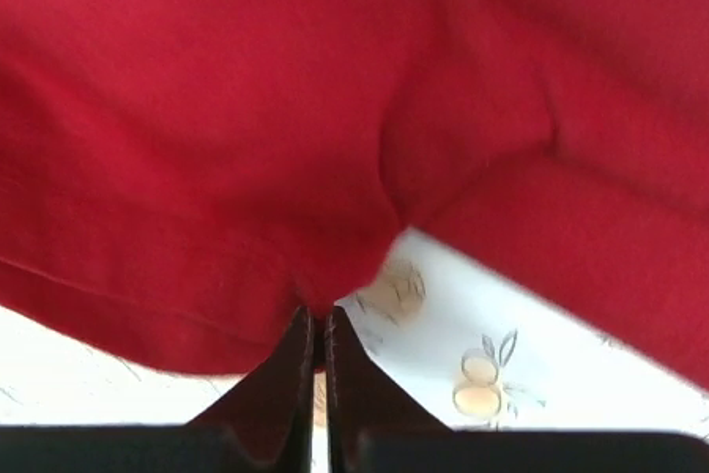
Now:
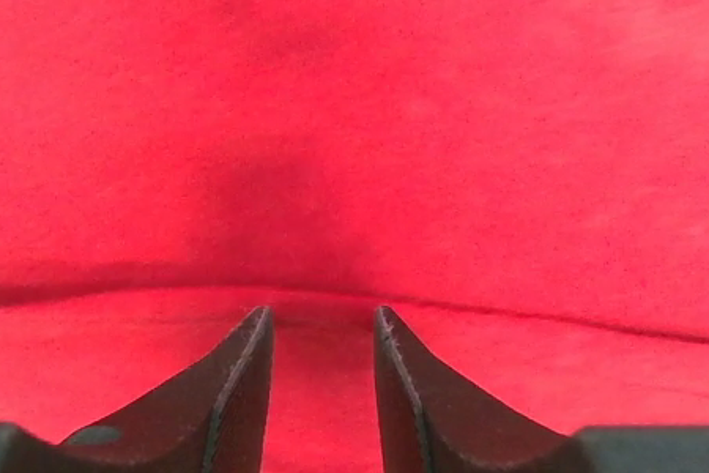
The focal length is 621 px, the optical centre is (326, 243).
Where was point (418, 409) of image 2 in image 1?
on the gripper
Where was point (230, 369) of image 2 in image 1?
on the gripper
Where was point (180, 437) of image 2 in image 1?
on the gripper
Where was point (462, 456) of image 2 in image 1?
on the gripper
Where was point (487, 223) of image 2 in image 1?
out of view
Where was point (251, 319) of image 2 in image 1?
on the gripper
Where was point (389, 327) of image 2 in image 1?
on the gripper
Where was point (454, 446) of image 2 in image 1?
on the gripper
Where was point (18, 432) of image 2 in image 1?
on the gripper
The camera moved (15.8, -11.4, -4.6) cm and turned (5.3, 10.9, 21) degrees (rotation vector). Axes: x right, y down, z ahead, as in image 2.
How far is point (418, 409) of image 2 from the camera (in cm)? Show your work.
In image 1: it moves with the camera, so can't triangulate
Depth by eye ≈ 8.6 cm
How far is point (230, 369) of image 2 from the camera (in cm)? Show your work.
In image 1: it moves with the camera, so can't triangulate
Depth by eye ≈ 10.2 cm
